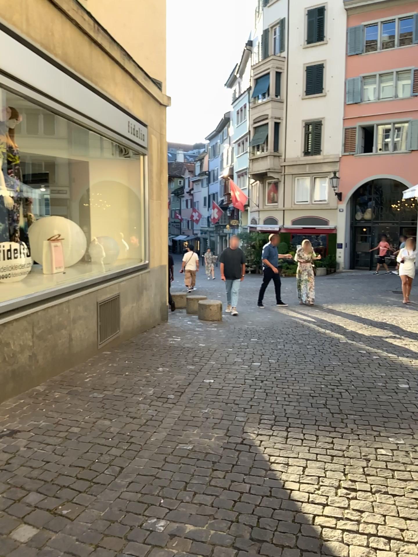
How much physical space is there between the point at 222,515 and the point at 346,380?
271 cm

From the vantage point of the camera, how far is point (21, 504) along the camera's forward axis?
7.68ft

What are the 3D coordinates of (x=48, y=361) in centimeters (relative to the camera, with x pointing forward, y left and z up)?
(452, 156, -86)

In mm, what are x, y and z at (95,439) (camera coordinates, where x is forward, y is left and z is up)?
(3193, 771, -1148)

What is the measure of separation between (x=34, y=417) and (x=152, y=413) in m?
0.89

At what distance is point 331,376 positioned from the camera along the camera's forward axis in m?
4.86

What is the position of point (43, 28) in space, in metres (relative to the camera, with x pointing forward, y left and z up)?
(4.34, 1.54, 2.28)

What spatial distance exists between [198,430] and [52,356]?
190cm

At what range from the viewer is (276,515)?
235 centimetres

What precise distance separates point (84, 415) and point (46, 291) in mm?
1393

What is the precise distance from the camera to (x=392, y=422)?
3.67m

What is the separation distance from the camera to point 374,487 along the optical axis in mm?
2656

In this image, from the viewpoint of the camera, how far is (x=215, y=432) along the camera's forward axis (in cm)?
340

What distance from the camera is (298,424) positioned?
361 centimetres

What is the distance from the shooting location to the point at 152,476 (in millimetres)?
2725

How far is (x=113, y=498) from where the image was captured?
247cm
